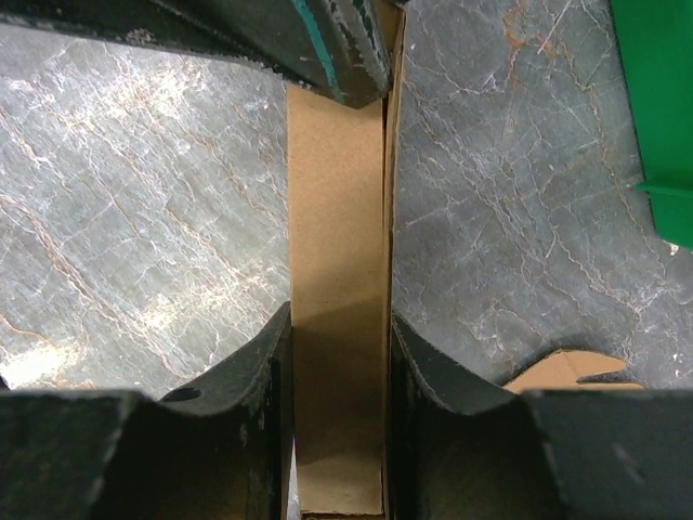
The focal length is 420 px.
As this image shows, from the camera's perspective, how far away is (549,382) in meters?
0.229

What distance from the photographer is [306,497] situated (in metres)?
0.121

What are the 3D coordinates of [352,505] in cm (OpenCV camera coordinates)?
(0.2, 7.0, 12.0)

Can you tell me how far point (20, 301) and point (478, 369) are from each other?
0.238 m

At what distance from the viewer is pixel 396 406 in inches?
4.39

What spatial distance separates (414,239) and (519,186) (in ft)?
0.186

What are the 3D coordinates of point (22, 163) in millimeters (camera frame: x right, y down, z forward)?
(-147, -45, 191)

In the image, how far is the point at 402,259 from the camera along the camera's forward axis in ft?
0.693

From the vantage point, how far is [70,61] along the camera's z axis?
181 mm

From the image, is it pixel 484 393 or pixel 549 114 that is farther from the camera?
pixel 549 114

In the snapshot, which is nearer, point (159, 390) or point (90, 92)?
point (90, 92)

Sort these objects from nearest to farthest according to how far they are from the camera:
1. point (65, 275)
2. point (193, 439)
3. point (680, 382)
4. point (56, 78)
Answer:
point (193, 439)
point (56, 78)
point (65, 275)
point (680, 382)

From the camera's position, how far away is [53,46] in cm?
18.0

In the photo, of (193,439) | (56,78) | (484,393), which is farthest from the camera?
(56,78)

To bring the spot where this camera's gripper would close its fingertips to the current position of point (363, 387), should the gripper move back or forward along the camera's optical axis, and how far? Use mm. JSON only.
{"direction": "back", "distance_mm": 33}

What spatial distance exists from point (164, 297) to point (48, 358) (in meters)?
0.071

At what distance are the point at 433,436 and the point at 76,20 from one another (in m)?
0.087

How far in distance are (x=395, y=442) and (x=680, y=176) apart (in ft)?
0.531

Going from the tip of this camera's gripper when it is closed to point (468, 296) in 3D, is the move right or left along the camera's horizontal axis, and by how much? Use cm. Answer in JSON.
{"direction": "right", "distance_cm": 6.6}

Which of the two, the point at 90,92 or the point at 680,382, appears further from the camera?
the point at 680,382

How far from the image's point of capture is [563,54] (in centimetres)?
19.0

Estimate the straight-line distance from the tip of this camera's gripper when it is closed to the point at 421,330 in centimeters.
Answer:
8.6

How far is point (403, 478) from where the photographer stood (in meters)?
0.101

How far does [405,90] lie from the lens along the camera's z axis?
19.1cm

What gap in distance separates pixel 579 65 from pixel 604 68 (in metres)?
0.012

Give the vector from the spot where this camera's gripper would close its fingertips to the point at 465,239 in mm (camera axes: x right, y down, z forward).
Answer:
(62, -28, 61)

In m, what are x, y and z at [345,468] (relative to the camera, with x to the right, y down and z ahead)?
(0.000, 0.059, 0.119)
